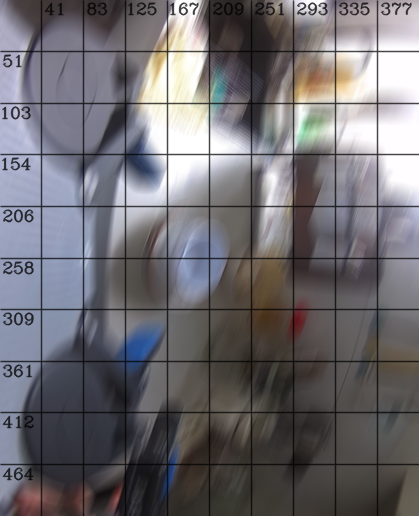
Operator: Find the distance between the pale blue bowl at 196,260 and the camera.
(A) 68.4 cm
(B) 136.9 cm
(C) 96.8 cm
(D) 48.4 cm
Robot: D
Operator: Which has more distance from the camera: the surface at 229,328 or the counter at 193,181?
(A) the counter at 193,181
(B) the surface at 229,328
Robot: B
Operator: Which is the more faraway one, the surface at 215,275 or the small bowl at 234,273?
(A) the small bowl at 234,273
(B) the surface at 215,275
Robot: A
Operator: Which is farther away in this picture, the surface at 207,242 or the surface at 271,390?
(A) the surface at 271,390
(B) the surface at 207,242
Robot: A
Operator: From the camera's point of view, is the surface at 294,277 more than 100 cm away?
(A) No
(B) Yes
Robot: A
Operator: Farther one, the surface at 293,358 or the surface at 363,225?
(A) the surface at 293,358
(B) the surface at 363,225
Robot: A
